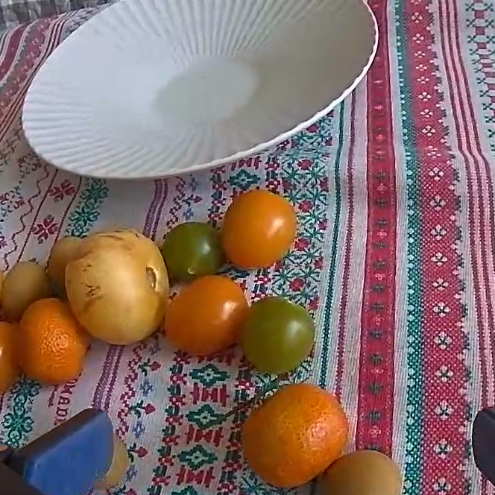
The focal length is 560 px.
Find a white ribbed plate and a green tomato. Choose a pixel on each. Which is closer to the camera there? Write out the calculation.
White ribbed plate: pixel (118, 127), depth ≈ 30.3 cm
Green tomato: pixel (277, 333), depth ≈ 21.2 cm
Compare the depths: 21.2 < 30.3
Closer to the camera: green tomato
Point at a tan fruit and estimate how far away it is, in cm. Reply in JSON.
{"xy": [360, 486], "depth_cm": 17.6}
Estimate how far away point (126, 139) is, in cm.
29.2
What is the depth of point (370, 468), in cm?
17.8
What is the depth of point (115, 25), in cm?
34.0
